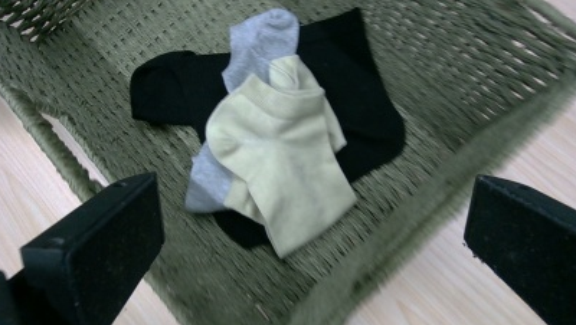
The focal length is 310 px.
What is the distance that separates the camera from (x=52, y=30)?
324mm

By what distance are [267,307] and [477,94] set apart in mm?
245

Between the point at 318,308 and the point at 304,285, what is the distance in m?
0.078

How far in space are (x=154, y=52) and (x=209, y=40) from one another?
0.058 meters

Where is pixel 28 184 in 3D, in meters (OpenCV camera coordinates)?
(-0.257, 0.022, 0.305)

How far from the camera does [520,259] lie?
0.243 feet

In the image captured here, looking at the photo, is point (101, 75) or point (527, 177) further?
point (101, 75)

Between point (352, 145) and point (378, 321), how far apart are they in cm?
14.7

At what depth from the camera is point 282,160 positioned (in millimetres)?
247

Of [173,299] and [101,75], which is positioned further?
[101,75]

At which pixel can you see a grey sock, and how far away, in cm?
[259,40], 28.2 cm

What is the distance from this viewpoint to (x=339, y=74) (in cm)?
28.7

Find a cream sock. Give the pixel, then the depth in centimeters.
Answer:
(281, 160), 24.7 centimeters

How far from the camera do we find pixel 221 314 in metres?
0.197

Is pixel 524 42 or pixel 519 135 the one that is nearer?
pixel 519 135

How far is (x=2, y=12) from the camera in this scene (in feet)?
0.927

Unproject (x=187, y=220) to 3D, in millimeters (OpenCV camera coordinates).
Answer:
(-90, 53, 281)

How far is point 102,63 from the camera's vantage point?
0.320 metres

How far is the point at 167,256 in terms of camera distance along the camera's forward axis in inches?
7.71
